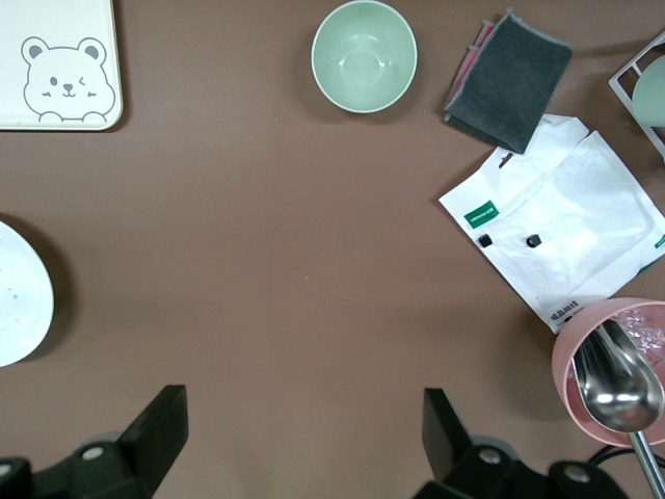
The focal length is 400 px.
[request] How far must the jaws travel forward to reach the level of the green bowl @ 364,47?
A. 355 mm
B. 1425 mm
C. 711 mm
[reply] A
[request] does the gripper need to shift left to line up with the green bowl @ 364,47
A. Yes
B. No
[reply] B
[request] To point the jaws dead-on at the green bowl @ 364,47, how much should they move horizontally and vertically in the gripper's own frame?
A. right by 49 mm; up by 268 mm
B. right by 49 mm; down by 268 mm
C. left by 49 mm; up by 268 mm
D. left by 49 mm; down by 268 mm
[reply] A
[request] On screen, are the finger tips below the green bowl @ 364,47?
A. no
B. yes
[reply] B
